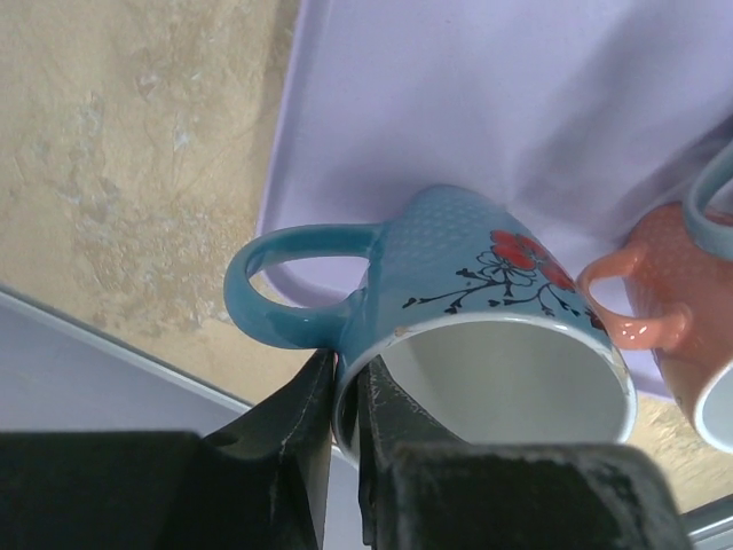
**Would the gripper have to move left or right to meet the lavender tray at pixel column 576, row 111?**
right

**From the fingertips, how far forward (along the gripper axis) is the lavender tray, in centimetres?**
8.4

